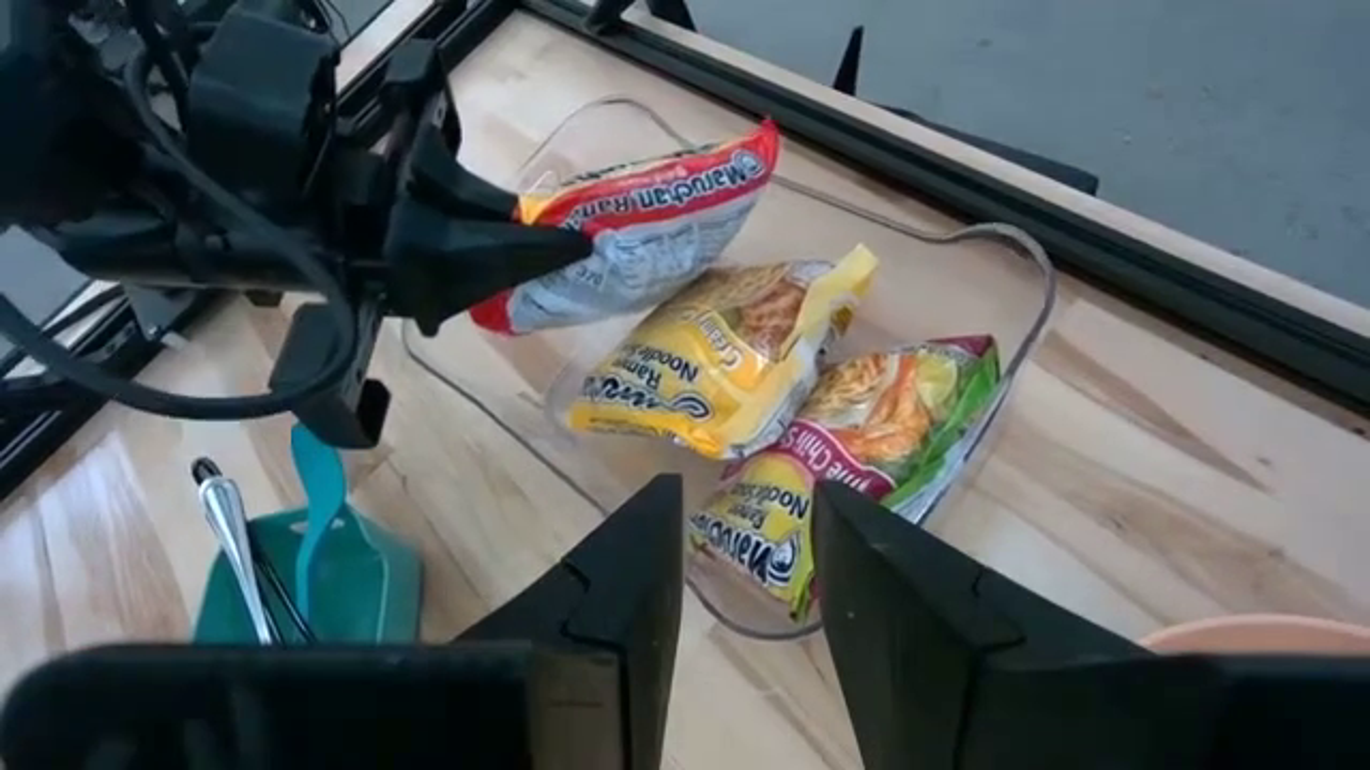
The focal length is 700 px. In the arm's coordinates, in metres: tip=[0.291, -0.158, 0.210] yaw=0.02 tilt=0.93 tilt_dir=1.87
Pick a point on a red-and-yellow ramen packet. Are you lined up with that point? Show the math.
Red-and-yellow ramen packet: at (643, 225)
Spot straight below the gripper: (895, 676)
Offset right in the image ≈ -0.068 m
Offset up in the image ≈ 0.167 m
Image right, in the arm's axes = (cos(yaw), sin(yaw)) = (cos(0.02), sin(0.02)) = (1.000, 0.020)
Image up, in the arm's axes = (-sin(yaw), cos(yaw)) = (-0.020, 1.000)
Move = offset right × image right + offset up × image up = -0.068 × (1.000, 0.020) + 0.167 × (-0.020, 1.000) = (-0.071, 0.166) m
Target = tip + move = (0.291, -0.158) + (-0.071, 0.166) = (0.220, 0.008) m
Distance to move = √((-0.071)² + 0.166²) = 0.181 m
Lined up (within 0.02 m)? 0.181 ≥ 0.02, so no
